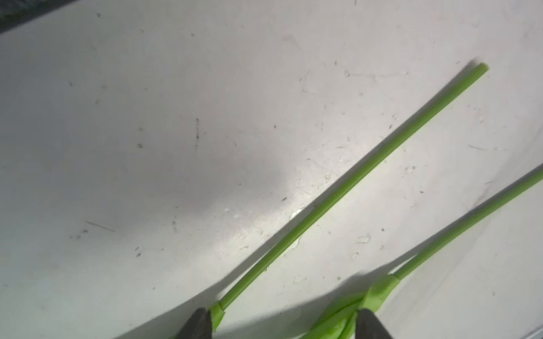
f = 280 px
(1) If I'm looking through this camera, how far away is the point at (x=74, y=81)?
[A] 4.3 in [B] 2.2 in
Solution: A
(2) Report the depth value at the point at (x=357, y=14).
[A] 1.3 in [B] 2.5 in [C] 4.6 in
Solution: C
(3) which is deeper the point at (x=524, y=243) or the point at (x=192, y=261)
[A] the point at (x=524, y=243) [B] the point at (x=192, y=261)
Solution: A
